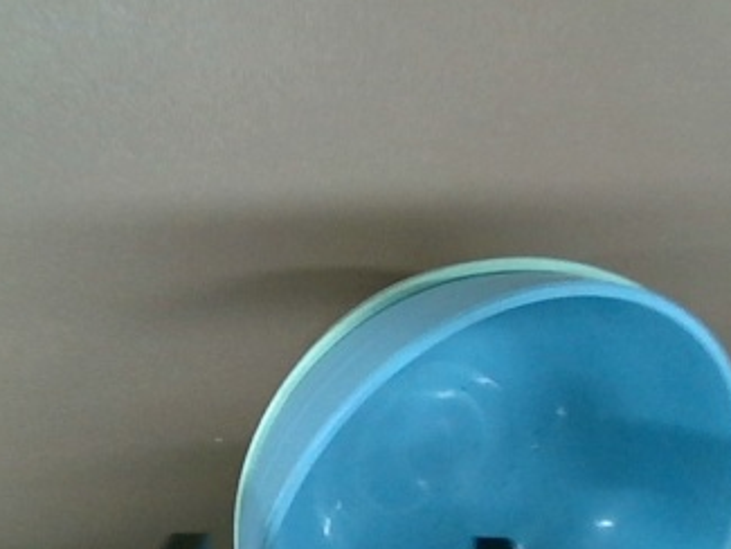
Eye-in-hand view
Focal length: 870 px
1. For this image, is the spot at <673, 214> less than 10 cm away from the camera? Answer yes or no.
no
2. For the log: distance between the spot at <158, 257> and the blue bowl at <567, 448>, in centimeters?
about 12.5 cm
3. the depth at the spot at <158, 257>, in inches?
about 9.7 in
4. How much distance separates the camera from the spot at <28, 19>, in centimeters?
about 22.8 cm
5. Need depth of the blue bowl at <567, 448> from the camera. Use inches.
about 9.4 in
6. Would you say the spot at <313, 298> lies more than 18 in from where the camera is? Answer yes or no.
no
